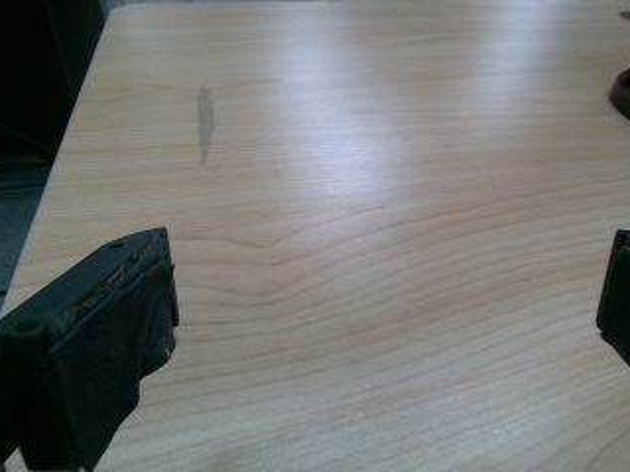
The camera is separated from the spot at [577, 225] by 190 millimeters.
Measured from the camera, the spot at [256, 20] is 392 millimeters away.
Looking at the spot at [567, 233] and the spot at [264, 168], the camera sits closer to the spot at [567, 233].
Depth-wise, of the spot at [52, 201] and the spot at [398, 455], the nearer is the spot at [398, 455].
From the viewpoint of this photo, the spot at [154, 388] is 132 millimeters away.
The distance of the spot at [567, 233] from the spot at [52, 201] is about 233 millimeters.
